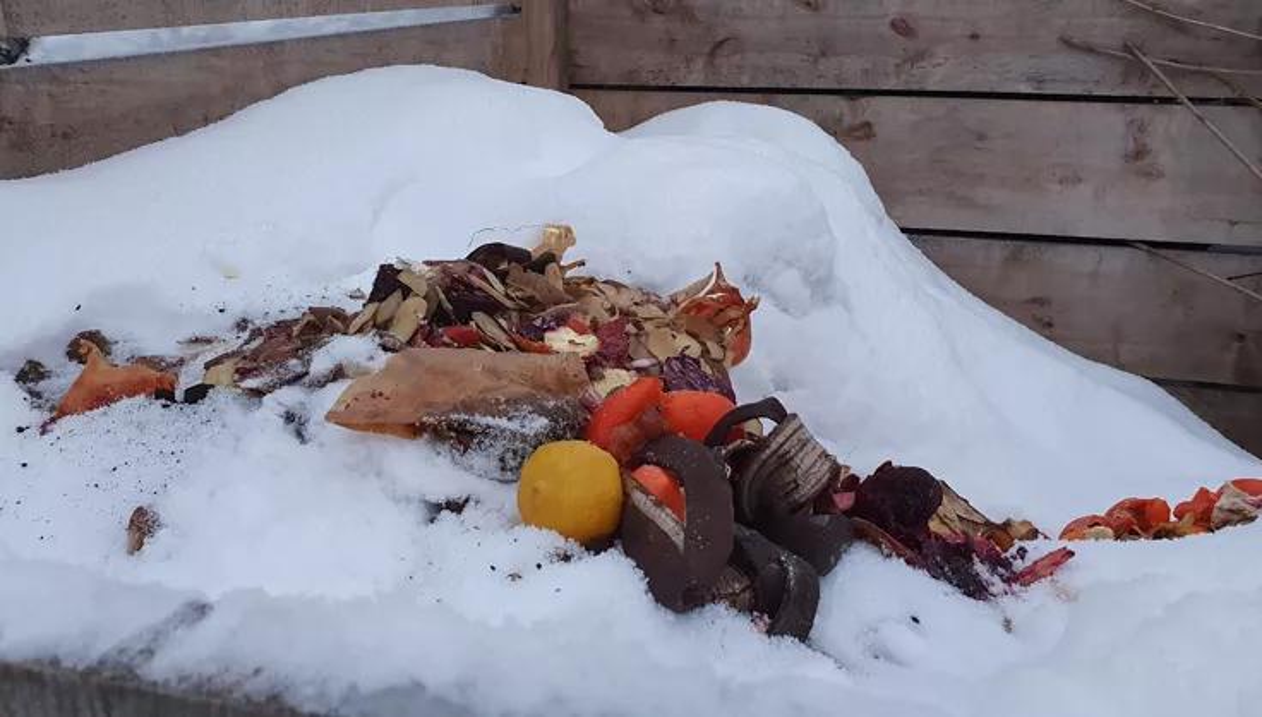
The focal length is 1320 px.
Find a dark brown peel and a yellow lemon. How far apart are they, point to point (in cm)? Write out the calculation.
Dark brown peel: pixel (673, 539), depth ≈ 82.1 cm
Yellow lemon: pixel (571, 491), depth ≈ 84.2 cm
Difference across the image ≈ 6.9 cm
Depth difference = 84.2 − 82.1 = 2.1 cm
Distance = √(difference across the image² + depth difference²) = √(6.9² + 2.1²) = 7.2 cm
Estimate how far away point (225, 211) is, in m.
1.298
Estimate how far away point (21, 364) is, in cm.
106.2
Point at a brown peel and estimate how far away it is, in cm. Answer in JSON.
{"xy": [108, 383], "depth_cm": 98.9}
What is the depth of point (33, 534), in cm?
82.8
